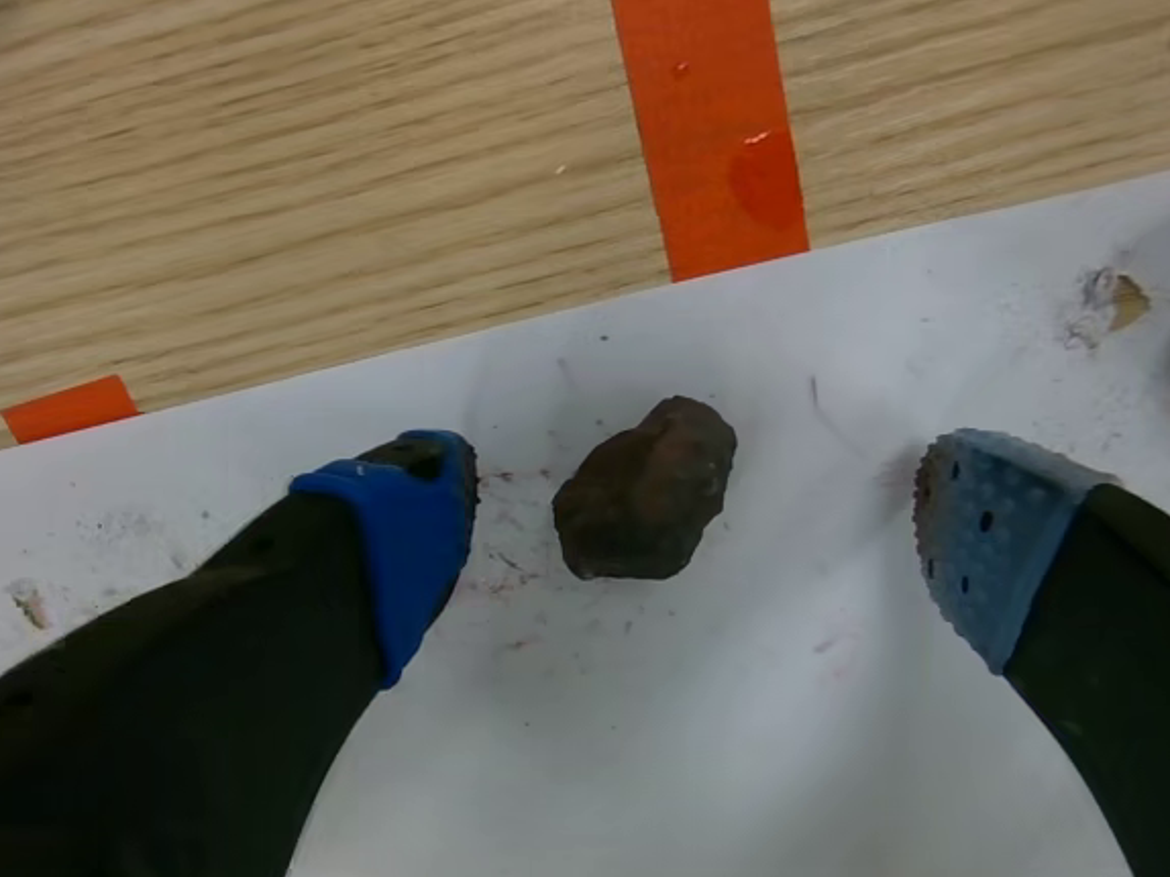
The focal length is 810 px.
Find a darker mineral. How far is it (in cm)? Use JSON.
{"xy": [634, 510], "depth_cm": 10.6}
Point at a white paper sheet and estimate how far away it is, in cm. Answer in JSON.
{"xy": [757, 741], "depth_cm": 13.7}
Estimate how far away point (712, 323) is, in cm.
11.5
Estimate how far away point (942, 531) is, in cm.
11.7
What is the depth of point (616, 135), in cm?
10.7
